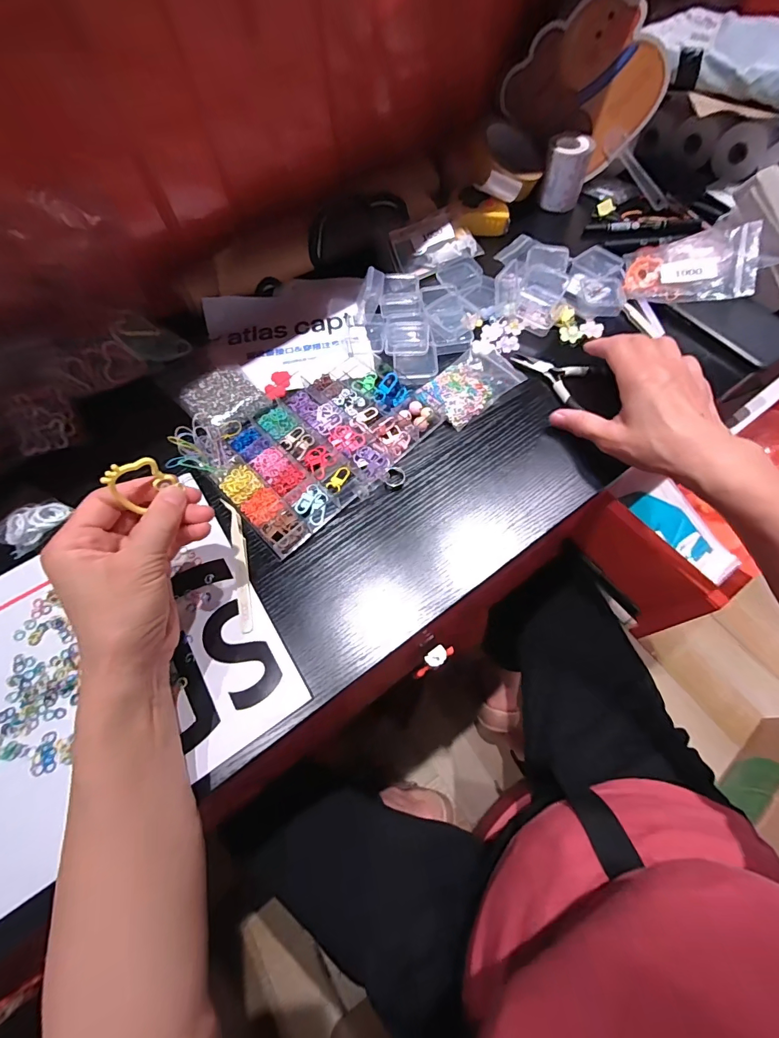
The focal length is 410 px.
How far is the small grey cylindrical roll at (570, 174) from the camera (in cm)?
53.2
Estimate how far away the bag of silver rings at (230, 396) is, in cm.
42.8
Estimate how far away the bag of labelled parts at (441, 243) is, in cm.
50.4
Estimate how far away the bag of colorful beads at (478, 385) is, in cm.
42.3
